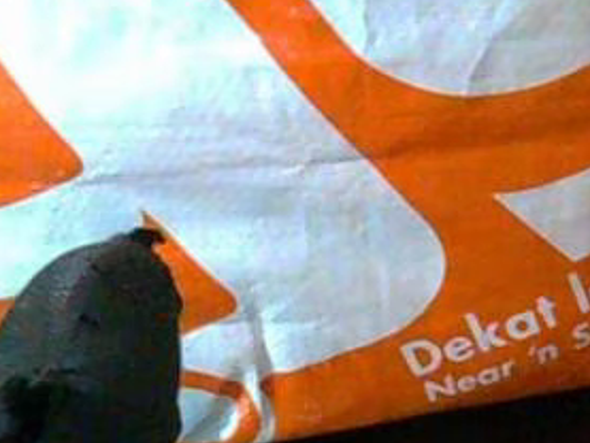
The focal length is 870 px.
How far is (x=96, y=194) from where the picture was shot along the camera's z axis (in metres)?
0.278

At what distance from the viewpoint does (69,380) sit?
7.2cm

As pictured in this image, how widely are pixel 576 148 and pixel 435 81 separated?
2.01 inches

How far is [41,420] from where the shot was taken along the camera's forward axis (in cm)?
6.8

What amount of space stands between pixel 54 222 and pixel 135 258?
202 millimetres

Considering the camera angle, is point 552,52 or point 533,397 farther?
point 533,397

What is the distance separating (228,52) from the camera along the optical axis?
25.0 centimetres

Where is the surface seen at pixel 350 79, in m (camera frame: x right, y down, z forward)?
(0.016, -0.040, 0.250)

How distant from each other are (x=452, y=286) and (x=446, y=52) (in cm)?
8.2

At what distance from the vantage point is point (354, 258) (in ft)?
0.921

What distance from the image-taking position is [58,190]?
0.281 metres

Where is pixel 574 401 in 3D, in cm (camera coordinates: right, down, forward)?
(11.6, 7.5, 34.5)

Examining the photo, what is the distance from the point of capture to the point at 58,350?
7.5 centimetres

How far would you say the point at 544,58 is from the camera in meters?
0.244

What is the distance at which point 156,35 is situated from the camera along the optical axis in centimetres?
25.2

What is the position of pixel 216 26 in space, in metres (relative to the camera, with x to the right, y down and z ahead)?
(-0.021, -0.053, 0.248)

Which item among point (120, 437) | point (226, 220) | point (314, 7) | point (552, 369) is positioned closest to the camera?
point (120, 437)

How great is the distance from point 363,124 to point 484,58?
40 mm

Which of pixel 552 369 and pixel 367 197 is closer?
pixel 367 197

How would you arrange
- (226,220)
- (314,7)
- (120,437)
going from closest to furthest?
(120,437)
(314,7)
(226,220)

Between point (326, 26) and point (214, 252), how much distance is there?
0.082m

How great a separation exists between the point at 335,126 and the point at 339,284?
5.7 cm

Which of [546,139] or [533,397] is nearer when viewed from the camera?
[546,139]
